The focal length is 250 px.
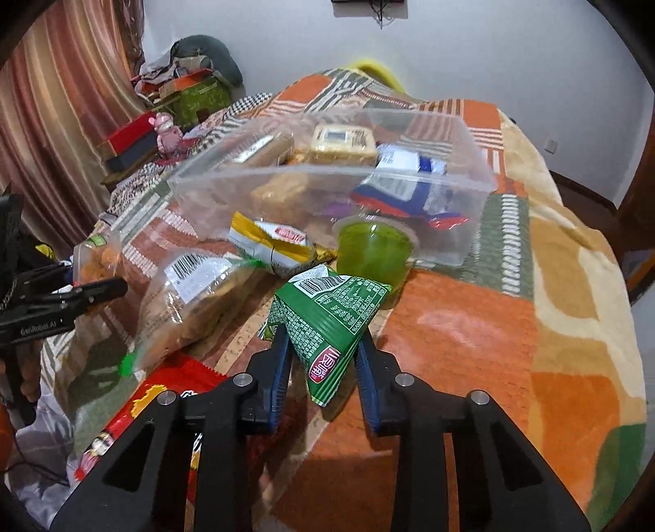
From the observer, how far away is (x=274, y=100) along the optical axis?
0.610 metres

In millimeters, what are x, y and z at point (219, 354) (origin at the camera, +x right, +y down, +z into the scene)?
(-64, 53, 146)

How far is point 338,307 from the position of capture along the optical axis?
106 mm

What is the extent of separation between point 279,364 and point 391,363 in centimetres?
4.2

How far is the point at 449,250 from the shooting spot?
16.3 centimetres

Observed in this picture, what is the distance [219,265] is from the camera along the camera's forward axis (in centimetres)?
14.0

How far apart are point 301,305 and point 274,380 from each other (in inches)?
1.44

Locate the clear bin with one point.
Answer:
[471, 180]

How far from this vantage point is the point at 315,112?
25.2 centimetres

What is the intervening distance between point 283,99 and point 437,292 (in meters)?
0.704

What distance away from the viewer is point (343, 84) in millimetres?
617

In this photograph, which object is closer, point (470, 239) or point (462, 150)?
point (470, 239)

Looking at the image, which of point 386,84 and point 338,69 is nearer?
point 338,69

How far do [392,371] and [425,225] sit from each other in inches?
4.13

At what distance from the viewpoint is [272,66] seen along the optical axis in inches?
48.83

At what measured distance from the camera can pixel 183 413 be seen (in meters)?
0.063

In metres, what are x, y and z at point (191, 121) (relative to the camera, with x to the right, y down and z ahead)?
(-0.810, -0.947, 1.234)

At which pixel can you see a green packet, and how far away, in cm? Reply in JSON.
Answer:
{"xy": [328, 315], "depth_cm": 10.3}

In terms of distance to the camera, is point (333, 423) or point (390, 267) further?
point (390, 267)

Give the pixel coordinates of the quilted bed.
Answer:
(573, 254)
